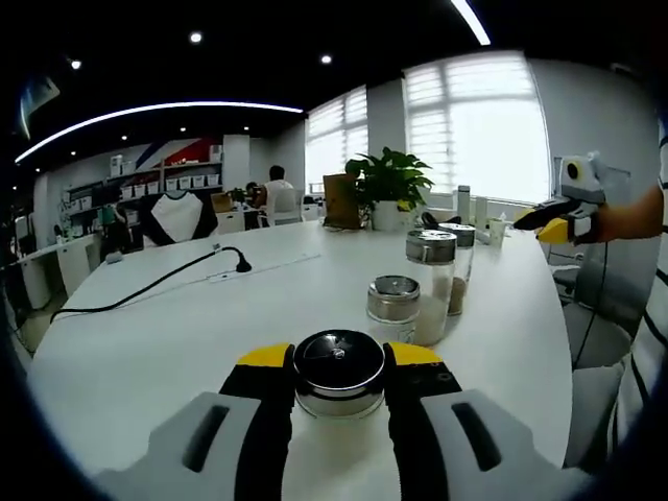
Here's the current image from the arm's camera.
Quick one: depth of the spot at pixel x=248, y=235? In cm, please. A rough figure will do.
91 centimeters

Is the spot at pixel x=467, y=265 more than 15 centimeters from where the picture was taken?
yes

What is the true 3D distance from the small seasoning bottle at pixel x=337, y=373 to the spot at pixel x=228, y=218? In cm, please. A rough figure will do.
282 centimeters

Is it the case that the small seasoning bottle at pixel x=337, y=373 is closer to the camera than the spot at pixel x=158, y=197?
yes

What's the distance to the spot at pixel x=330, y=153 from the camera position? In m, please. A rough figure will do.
3.61 meters

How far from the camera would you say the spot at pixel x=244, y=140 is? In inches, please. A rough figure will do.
175 inches

